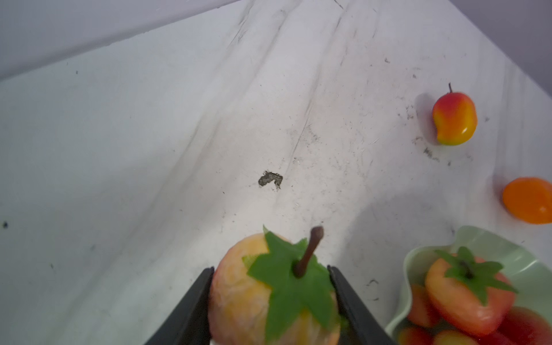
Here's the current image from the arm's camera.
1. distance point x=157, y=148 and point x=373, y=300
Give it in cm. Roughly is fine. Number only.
30
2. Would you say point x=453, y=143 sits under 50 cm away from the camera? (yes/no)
Yes.
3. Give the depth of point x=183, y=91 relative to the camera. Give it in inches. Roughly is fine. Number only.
10
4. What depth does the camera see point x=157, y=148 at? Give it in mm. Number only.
235
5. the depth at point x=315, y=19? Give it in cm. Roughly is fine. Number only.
35
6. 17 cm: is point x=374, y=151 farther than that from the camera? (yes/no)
Yes.
